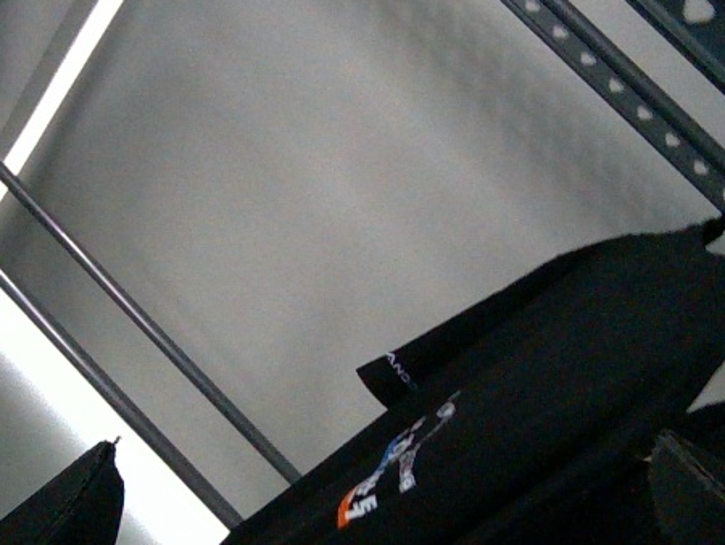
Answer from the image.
> For this image, determine the depth of point column 698, row 481. [m]
0.09 metres
> At what distance from the camera does point column 392, row 376 appear? [m]
0.73 metres
> Point column 92, row 508 from point column 698, row 481, distance? [m]
0.09 metres
> How far is point column 392, row 376 located from point column 675, row 473? [m]
0.64 metres
> Say the depth of point column 53, row 544. [m]
0.08 metres
> distance from camera to point column 92, row 508? [m]
0.09 metres
